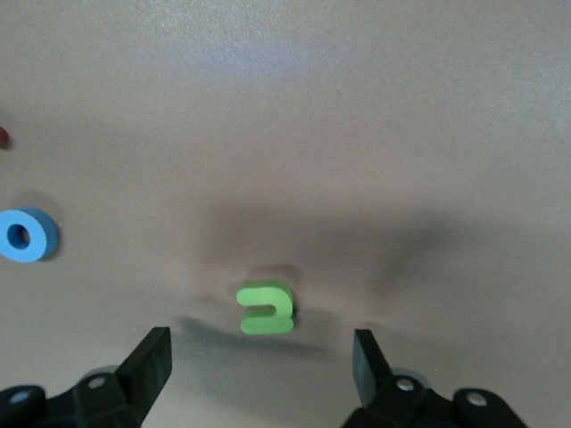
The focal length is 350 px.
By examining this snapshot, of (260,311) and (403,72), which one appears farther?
(260,311)

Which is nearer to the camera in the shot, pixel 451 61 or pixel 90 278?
pixel 451 61

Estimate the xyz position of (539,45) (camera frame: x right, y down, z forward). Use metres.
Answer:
(0.095, -0.064, 0.129)

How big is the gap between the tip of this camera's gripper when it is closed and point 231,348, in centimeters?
1.8

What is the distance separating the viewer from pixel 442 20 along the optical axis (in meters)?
0.129

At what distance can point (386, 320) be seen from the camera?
0.526 ft

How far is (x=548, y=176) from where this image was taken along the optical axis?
141mm

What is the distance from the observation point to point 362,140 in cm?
14.1

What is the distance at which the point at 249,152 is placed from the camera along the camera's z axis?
0.474 feet

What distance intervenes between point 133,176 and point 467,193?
0.143 m

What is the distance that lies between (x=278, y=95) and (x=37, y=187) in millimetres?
115

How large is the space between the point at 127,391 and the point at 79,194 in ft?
0.287

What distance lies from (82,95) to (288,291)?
0.120 m

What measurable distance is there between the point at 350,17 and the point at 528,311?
0.488ft

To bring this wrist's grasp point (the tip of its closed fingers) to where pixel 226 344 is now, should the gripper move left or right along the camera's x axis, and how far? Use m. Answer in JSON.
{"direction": "left", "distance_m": 0.019}

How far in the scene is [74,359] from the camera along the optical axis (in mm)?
174

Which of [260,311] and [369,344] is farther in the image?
[260,311]

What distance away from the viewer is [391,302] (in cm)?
15.8

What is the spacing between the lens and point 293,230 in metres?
0.152

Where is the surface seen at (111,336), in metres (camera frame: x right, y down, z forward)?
(-0.087, 0.060, 0.170)

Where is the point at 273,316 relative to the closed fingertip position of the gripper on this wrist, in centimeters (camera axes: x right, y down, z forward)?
(0.4, -1.5, -0.9)

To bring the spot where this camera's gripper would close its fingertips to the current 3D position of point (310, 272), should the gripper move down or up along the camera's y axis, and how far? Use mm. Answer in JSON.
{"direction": "up", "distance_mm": 34}

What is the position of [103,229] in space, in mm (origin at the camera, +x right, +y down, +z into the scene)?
(-84, 6, 156)

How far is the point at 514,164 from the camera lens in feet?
0.460

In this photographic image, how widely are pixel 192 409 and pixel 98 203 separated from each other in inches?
4.51
